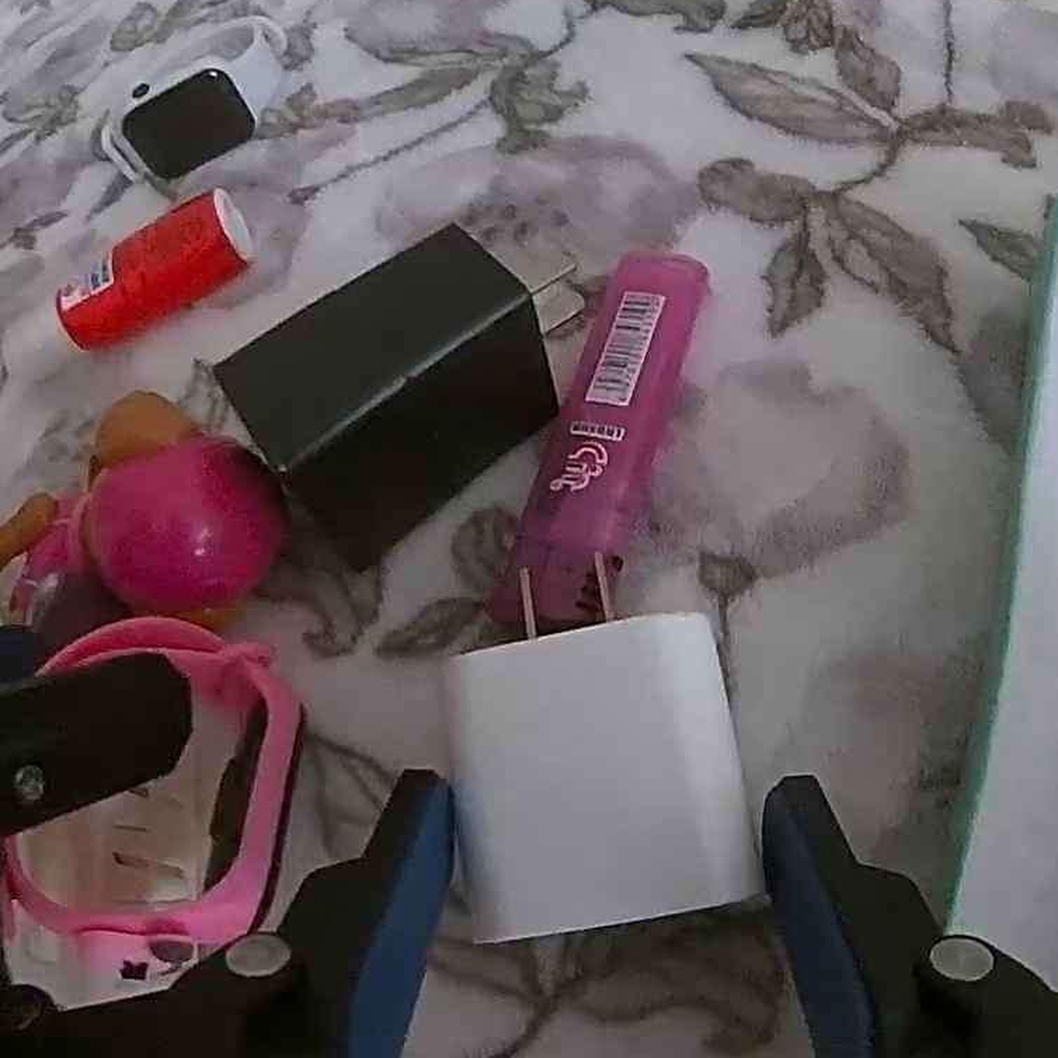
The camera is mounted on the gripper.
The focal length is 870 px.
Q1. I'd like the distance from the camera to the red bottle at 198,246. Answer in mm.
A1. 186 millimetres

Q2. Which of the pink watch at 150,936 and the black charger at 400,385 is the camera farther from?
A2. The black charger

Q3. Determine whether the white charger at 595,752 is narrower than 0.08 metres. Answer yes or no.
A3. Yes

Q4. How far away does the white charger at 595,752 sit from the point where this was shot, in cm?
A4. 11.5 centimetres

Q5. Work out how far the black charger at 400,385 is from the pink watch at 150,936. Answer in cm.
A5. 9.3 centimetres

